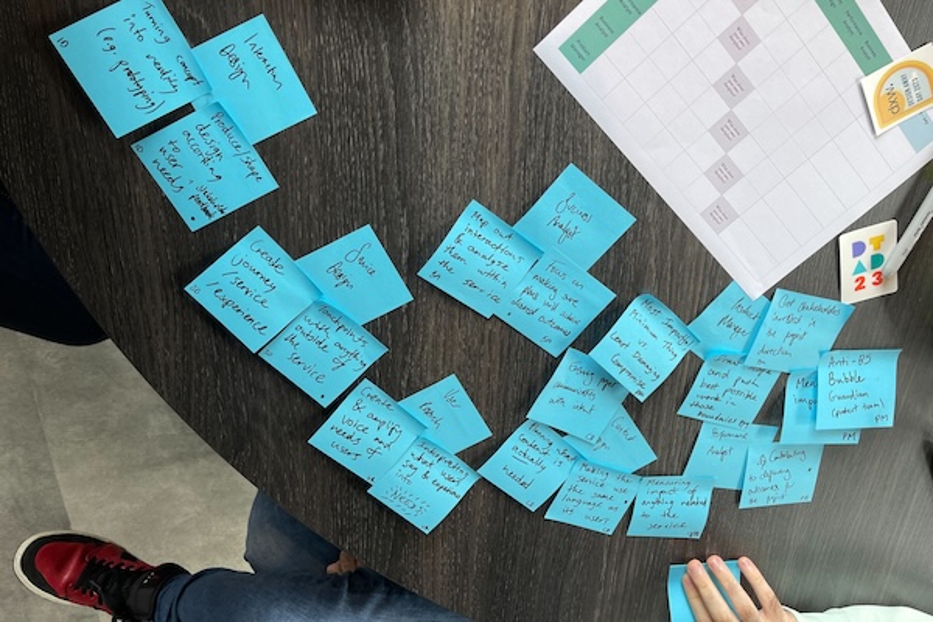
(1) How much jaw opening does the blue sticky note at (204, 165) require? Roughly is fine.
Solution: 8 centimeters.
(2) Before I do anything, I need to know how wide the colorful pb23 sticker at (866, 262) is. Roughly is fine.
Solution: 5 centimeters.
(3) What's the depth of the colorful pb23 sticker at (866, 262) in this frame? Roughly is fine.
Solution: 111 centimeters.
